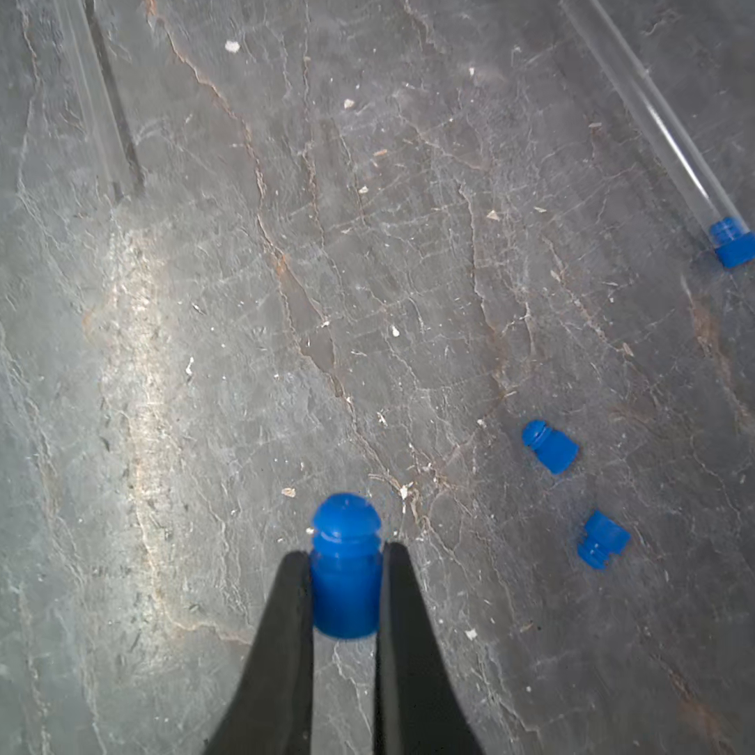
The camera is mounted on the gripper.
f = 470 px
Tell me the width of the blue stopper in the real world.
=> 14 millimetres
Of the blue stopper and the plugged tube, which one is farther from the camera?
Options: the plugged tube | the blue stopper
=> the plugged tube
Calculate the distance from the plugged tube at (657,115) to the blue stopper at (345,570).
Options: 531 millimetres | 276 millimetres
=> 276 millimetres
